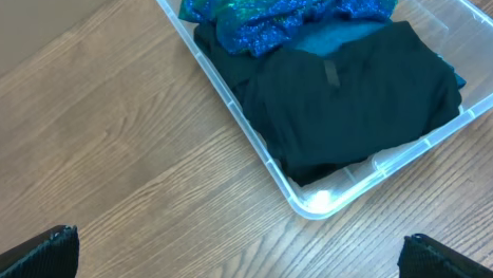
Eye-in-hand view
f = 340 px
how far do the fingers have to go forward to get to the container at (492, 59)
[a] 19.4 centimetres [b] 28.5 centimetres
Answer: b
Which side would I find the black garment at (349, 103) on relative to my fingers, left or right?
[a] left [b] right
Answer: b
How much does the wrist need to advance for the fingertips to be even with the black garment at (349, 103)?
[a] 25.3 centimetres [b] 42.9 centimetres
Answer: a
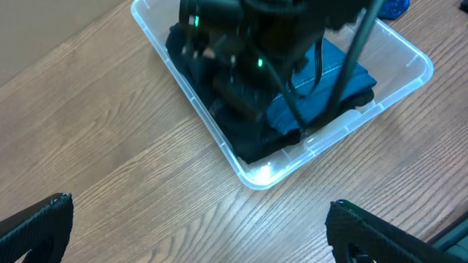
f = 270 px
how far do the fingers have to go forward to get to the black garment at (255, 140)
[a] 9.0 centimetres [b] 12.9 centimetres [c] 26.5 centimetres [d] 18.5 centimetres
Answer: c
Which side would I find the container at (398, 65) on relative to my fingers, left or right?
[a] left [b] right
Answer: b
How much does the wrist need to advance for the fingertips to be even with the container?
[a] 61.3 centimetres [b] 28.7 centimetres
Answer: b
